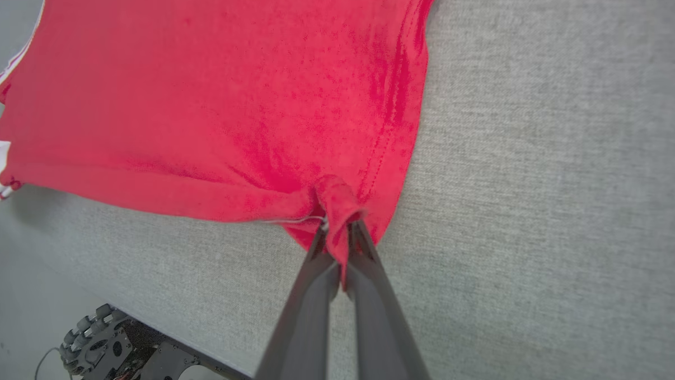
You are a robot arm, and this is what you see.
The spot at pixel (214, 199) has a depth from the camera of 15.9 centimeters.
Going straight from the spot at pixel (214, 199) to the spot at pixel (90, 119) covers 14.6 centimeters.
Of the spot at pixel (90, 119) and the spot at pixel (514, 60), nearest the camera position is the spot at pixel (514, 60).
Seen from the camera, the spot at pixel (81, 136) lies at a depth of 20.6 centimeters.
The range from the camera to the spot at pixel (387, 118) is 13.2 centimeters.
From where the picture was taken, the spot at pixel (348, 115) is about 13.8 centimeters away.
